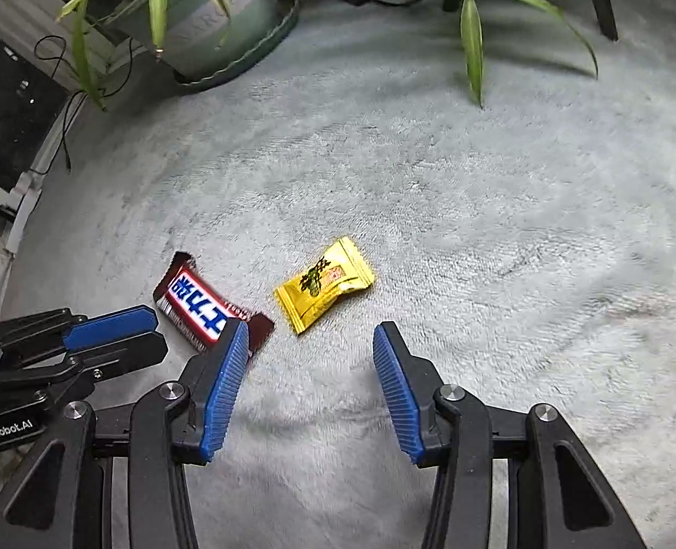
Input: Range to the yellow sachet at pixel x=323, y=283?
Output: 6 in
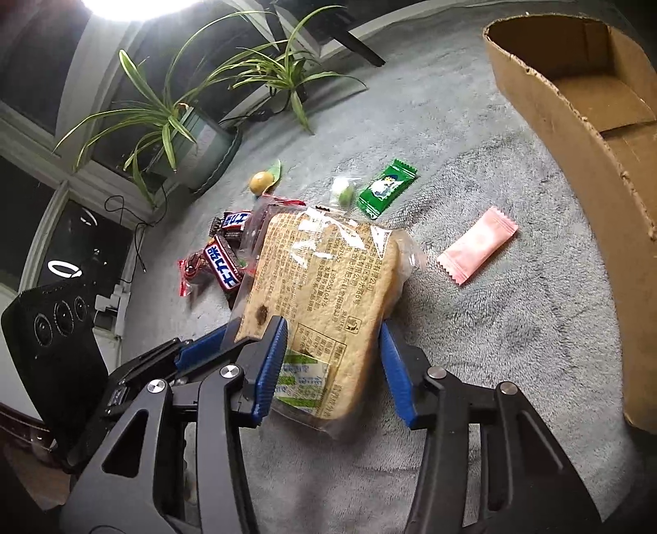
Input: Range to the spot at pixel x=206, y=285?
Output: 11 in
